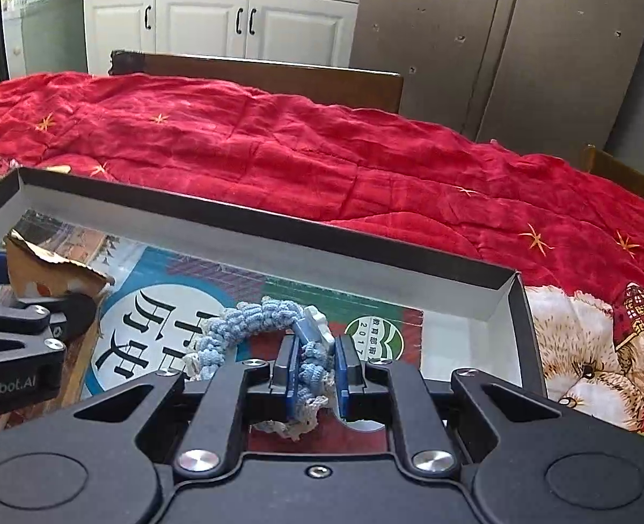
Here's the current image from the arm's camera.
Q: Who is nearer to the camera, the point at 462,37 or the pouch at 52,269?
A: the pouch at 52,269
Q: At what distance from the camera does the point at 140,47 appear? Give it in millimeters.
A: 1513 mm
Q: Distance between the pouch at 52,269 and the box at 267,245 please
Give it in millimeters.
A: 109 mm
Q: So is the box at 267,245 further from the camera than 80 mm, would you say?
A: yes
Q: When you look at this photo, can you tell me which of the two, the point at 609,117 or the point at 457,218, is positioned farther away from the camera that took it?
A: the point at 609,117
